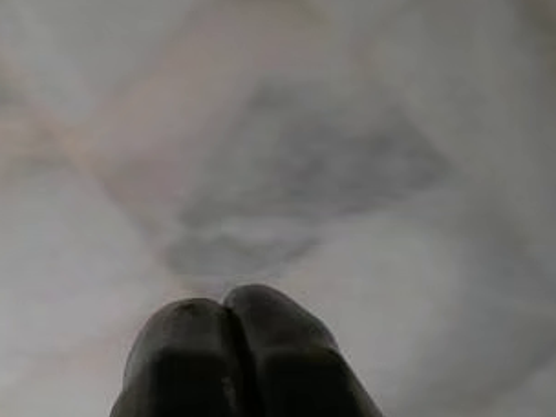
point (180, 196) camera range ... 66.6 centimeters
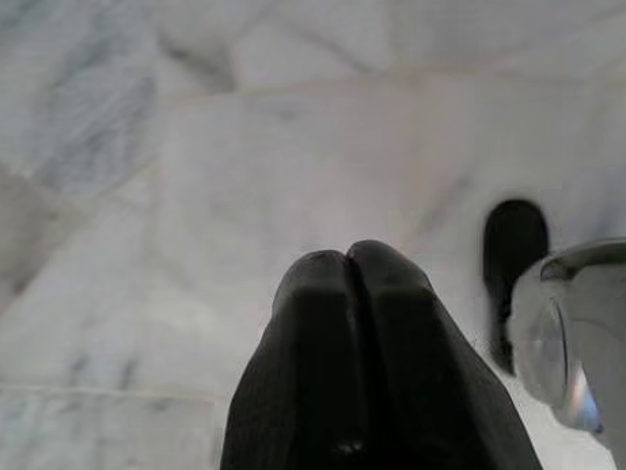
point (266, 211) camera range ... 67.0 centimeters
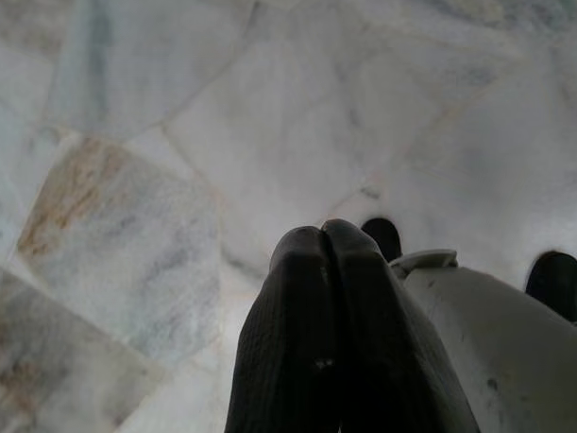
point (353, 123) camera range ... 64.2 centimeters
